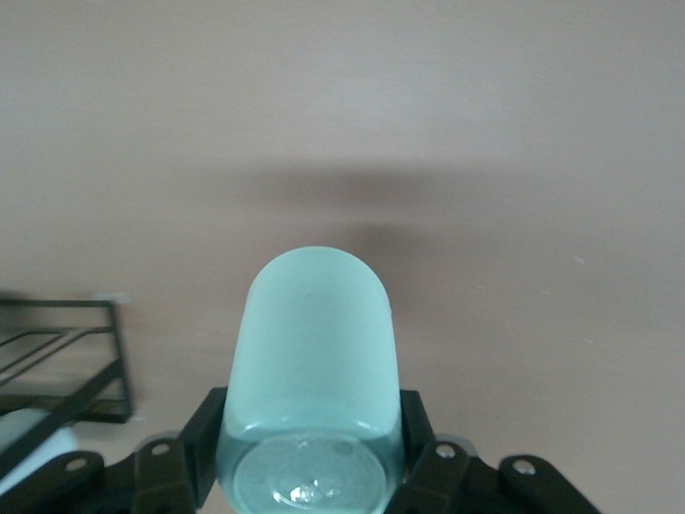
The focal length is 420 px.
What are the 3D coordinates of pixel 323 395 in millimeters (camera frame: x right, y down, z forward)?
(-6, 38, 115)

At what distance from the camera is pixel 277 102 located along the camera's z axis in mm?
333

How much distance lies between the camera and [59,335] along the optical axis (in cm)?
40.6

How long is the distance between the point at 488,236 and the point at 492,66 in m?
0.134

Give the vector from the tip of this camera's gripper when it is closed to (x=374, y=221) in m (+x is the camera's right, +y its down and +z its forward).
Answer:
(0.036, -0.092, 0.192)

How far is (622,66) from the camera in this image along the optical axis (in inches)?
12.22

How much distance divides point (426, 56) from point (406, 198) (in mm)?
111

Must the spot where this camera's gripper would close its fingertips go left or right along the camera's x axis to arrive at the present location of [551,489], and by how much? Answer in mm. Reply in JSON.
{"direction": "right", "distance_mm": 59}

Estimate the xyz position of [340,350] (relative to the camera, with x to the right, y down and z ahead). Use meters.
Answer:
(-0.001, 0.029, 0.132)

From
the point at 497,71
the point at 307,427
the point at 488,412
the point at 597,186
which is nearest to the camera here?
the point at 307,427

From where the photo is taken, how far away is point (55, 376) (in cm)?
42.0

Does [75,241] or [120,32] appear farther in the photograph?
[75,241]

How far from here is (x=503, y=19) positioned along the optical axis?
306 mm

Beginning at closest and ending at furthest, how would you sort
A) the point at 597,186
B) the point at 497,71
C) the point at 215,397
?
the point at 215,397 < the point at 497,71 < the point at 597,186

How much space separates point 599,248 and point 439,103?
0.185 metres

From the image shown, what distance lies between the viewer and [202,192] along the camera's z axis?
0.358 meters

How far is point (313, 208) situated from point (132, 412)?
0.291m

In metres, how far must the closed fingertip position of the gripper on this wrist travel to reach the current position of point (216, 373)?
0.278

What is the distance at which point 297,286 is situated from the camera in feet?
0.530

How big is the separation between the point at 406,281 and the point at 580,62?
0.218 metres

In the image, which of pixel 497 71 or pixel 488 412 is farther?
pixel 488 412

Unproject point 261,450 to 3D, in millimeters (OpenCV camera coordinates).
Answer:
(-23, 52, 112)

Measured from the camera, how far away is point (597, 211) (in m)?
0.342

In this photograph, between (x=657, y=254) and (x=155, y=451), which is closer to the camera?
(x=155, y=451)

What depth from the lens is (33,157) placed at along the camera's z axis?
35.8cm

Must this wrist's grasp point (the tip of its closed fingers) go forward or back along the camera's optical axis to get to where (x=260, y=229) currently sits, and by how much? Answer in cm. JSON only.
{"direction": "forward", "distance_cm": 20.1}

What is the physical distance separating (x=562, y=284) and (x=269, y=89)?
299mm
